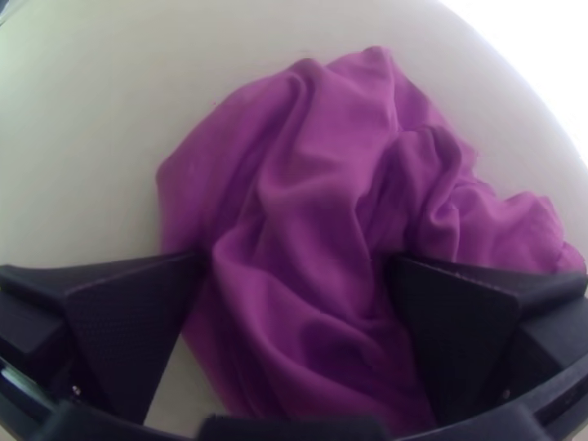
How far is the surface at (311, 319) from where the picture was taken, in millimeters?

84 mm

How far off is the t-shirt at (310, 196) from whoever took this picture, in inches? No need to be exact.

3 in

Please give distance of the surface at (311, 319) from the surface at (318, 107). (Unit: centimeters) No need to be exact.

7 cm

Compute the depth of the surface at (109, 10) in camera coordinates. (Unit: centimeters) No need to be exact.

19 cm

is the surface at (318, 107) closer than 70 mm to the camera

no

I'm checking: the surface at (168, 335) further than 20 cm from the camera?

no

